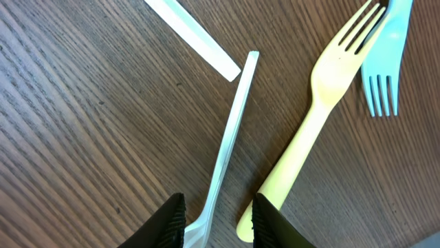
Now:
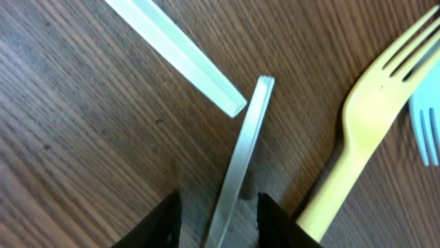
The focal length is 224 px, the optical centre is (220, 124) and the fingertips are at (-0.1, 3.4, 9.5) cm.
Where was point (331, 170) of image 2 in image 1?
[304, 121]
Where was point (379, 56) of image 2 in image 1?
[336, 35]
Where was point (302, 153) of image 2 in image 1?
[282, 110]
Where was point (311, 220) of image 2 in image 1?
[287, 163]
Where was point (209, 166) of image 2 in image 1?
[214, 117]
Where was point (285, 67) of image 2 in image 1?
[268, 45]
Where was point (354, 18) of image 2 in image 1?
[317, 8]
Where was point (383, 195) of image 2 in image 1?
[348, 145]
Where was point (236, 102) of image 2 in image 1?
[233, 70]
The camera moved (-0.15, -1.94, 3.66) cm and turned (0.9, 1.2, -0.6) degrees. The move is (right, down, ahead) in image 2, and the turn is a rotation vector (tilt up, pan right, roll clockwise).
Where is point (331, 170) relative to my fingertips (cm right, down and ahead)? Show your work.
Match in image 1: (304, 121)
Lens distortion: small
Corrected for the turn = (304, 121) rotated by (-0.9, -1.2, 0.6) degrees = (299, 125)
Disparity in y = 125 - 170 = -45 px
Pixels from centre = 125 - 124 = 1 px
Depth = (focal length * move down - pixels from centre * move ahead) / disparity = (224 * (-1.94) - 1 * 3.66) / (-45) = (-434.56 - 3.66) / (-45) = -438.22 / (-45) = 9.7 cm
Right of the camera = (x - centre x) * depth / focal length = (331 - 220) * 9.7 / 224 = 4.8 cm
Down from the camera = (y - centre y) * depth / focal length = (170 - 124) * 9.7 / 224 = 2.0 cm
Offset = (right, down, depth) - fingertips = (4.8, 2.0, 9.7) - (-0.1, 3.4, 9.5) = (4.9, -1.4, 0.2) cm
Is that point where the fingertips would close? maybe
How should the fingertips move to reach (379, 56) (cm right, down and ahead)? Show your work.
Match in image 1: (336, 35)
Lens distortion: small
Corrected for the turn = (336, 35) rotated by (-0.9, -1.2, 0.6) degrees = (330, 41)
Disparity in x = 330 - 379 = -49 px
Pixels from centre = 330 - 220 = 110 px
Depth = (focal length * move right - pixels from centre * move ahead) / disparity = (224 * (-0.15) - 110 * 3.66) / (-49) = (-33.6 - 402.6) / (-49) = -436.2 / (-49) = 8.9 cm
Right of the camera = (x - centre x) * depth / focal length = (379 - 220) * 8.9 / 224 = 6.3 cm
Down from the camera = (y - centre y) * depth / focal length = (56 - 124) * 8.9 / 224 = -2.7 cm
Offset = (right, down, depth) - fingertips = (6.3, -2.7, 8.9) - (-0.1, 3.4, 9.5) = (6.4, -6.1, -0.6) cm
Is that point where the fingertips would close? no
